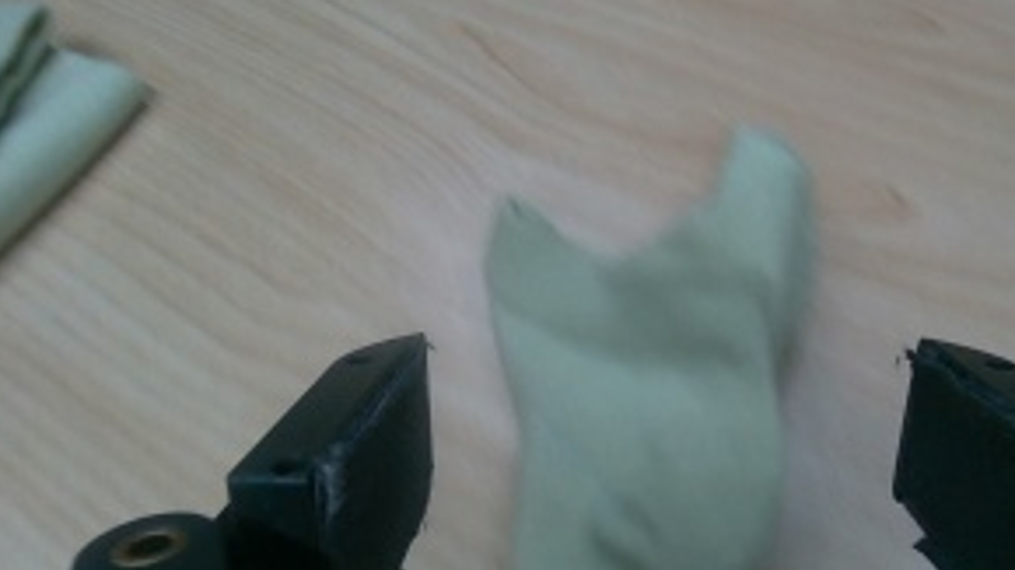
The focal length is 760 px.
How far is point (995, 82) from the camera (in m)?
0.20
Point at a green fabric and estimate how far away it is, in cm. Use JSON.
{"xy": [645, 337], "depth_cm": 15.7}
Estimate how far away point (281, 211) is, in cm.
20.2
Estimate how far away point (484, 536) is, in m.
0.15
